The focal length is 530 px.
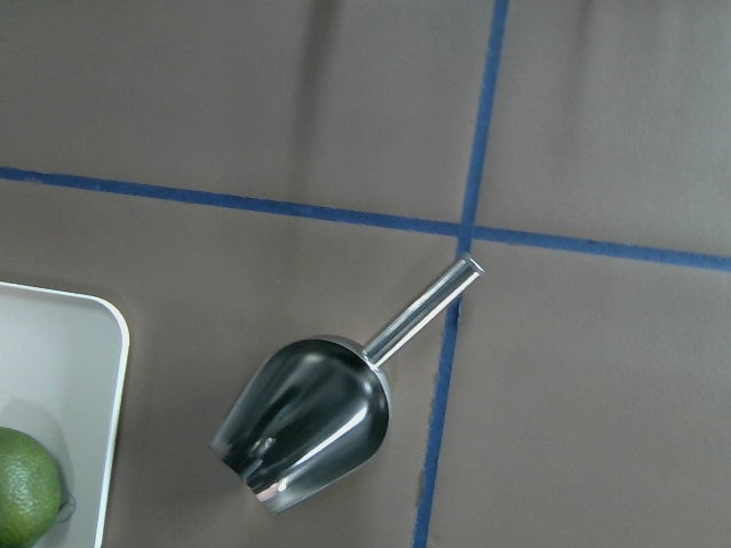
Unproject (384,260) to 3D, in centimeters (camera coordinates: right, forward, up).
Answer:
(1.4, 39.2, 1.0)

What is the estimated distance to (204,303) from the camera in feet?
1.340

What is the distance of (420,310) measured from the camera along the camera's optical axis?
33.8 cm

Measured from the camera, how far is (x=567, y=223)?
1.238ft

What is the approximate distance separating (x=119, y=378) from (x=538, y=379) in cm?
31.6

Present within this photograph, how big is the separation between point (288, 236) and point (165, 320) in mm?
118

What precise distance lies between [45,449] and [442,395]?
31.6 cm

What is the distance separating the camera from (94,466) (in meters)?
0.415

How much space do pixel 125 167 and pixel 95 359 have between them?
5.99 inches

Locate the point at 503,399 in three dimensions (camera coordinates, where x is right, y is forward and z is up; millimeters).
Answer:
(100, 384, -91)

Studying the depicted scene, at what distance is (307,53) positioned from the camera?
15.64 inches

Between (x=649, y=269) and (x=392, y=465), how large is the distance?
23.2 centimetres

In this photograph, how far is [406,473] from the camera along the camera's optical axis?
392mm

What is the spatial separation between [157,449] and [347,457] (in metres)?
0.158

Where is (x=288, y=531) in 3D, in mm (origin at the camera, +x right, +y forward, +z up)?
(-58, 403, -196)

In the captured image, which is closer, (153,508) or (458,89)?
(458,89)

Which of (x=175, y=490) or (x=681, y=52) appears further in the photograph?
(x=175, y=490)

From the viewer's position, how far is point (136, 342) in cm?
41.5

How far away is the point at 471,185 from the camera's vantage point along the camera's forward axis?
385mm

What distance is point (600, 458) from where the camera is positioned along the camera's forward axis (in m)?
0.377

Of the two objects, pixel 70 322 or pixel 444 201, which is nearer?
pixel 444 201
